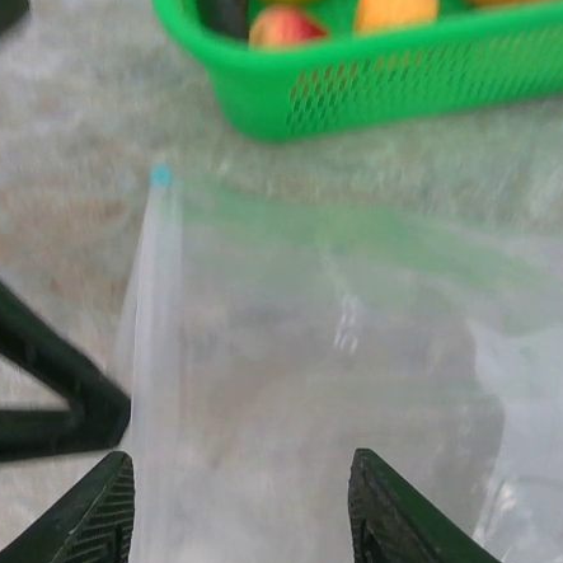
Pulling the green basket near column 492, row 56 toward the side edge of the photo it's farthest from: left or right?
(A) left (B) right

(A) left

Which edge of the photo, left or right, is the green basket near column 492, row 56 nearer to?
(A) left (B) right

(B) right

